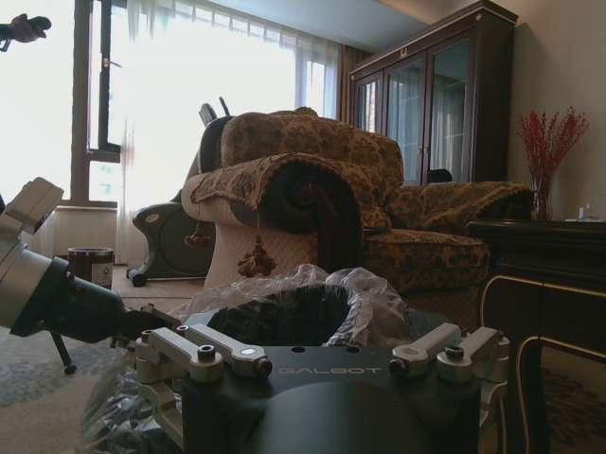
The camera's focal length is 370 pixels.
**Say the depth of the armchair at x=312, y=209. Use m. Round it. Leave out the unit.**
1.0

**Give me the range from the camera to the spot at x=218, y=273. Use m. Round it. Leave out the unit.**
1.6

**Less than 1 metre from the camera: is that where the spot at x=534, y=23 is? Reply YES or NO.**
NO.

